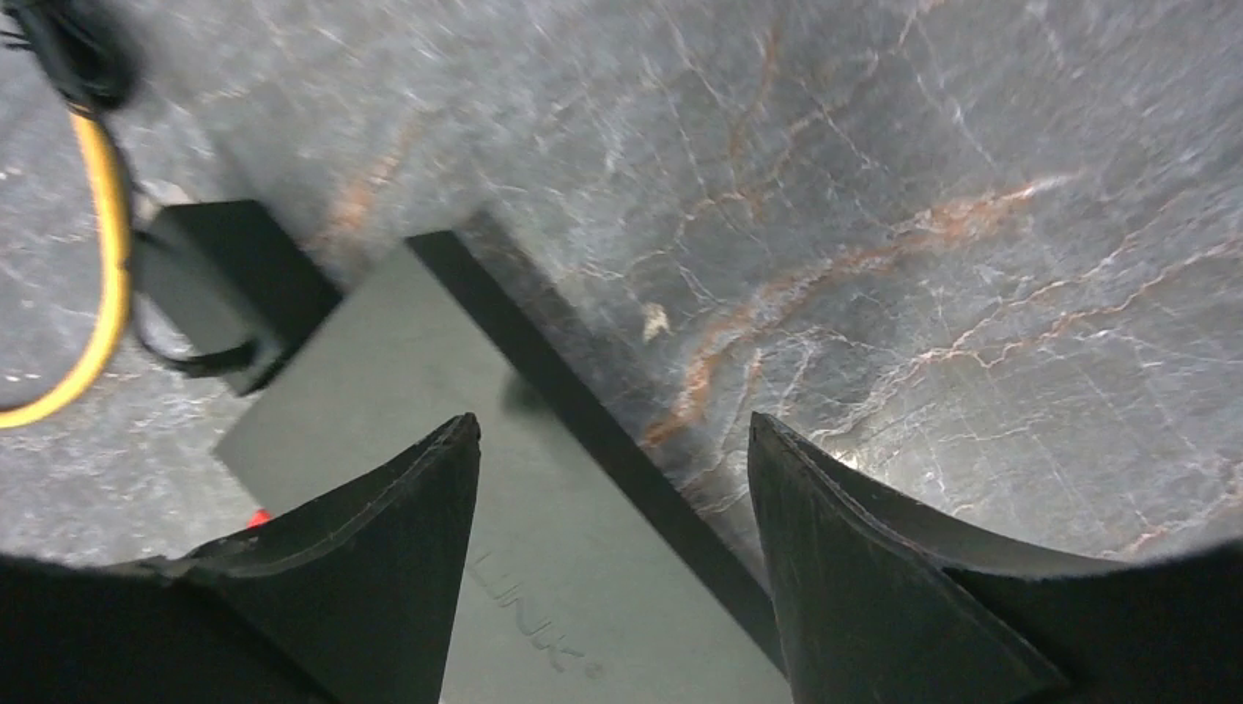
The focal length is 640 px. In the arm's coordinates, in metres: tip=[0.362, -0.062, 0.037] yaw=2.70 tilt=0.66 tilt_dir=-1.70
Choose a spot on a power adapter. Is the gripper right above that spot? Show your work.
Power adapter: at (222, 270)
Spot straight below the gripper: (641, 386)
Gap right in the picture ≈ -0.106 m
Gap up in the picture ≈ 0.034 m
Picture right, in the arm's axes = (cos(yaw), sin(yaw)) = (cos(2.70), sin(2.70)) = (-0.904, 0.427)
Picture up, in the arm's axes = (-sin(yaw), cos(yaw)) = (-0.427, -0.904)
Move = gap right × picture right + gap up × picture up = -0.106 × (-0.904, 0.427) + 0.034 × (-0.427, -0.904) = (0.081, -0.076) m
New position = tip + move = (0.362, -0.062) + (0.081, -0.076) = (0.443, -0.138) m
Distance to move = √(0.081² + (-0.076)²) = 0.111 m
Lined up (within 0.02 m)? 0.111 ≥ 0.02, so no
